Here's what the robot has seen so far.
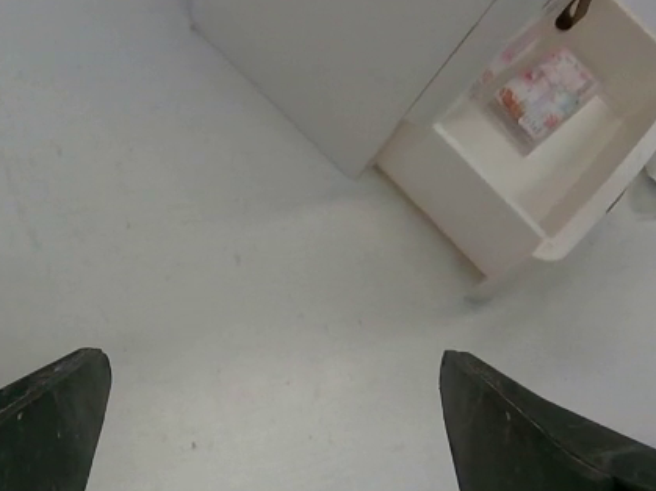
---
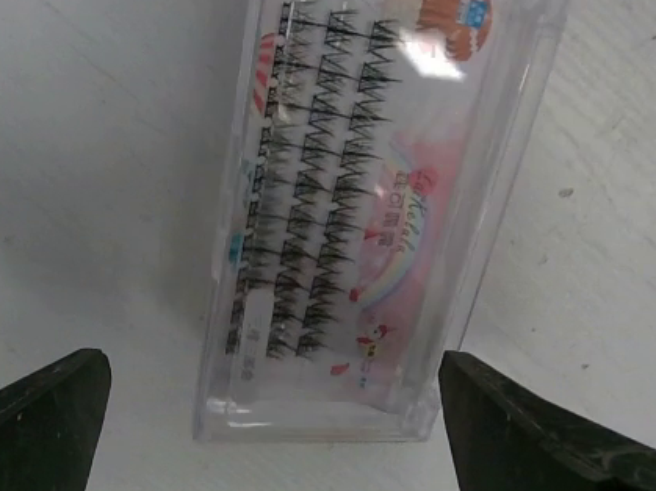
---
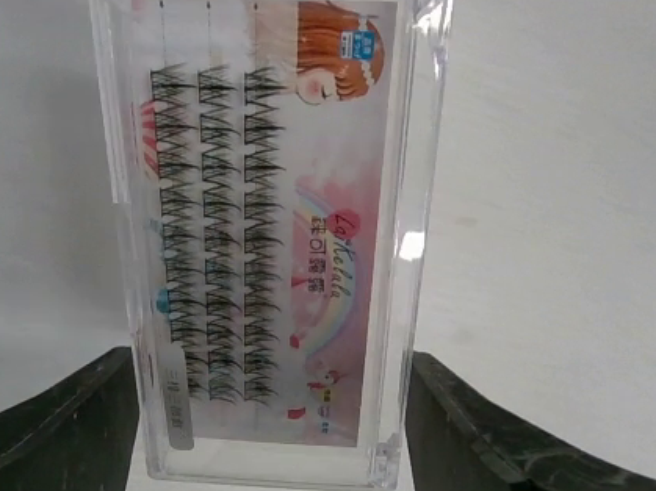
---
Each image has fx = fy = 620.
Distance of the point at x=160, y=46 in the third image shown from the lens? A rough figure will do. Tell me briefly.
Looks like 0.11 metres.
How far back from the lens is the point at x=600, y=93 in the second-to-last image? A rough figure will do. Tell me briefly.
0.14 metres or so.
